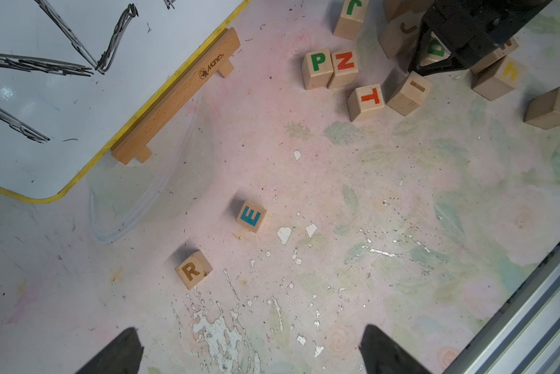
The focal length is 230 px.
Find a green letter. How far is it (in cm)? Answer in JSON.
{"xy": [355, 1], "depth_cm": 27.5}
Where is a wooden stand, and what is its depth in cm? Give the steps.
Location: (128, 147)
Endpoints: (120, 161), (238, 39)
Apparent span = √((238 - 120)² + (161 - 39)²) = 170 px
Real span ≈ 18.7 cm
Distance = focal length × real span / apparent span = 230 × 18.7 / 170 = 25.3 cm
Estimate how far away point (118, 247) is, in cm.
30.4
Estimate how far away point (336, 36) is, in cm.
30.3
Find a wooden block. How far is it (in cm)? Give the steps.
Location: (195, 268)
Endpoints: (186, 259), (202, 279)
Apparent span = √((202 - 186)² + (279 - 259)²) = 26 px
Real span ≈ 2.9 cm
Distance = focal length × real span / apparent span = 230 × 2.9 / 26 = 25.7 cm
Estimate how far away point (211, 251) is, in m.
0.298
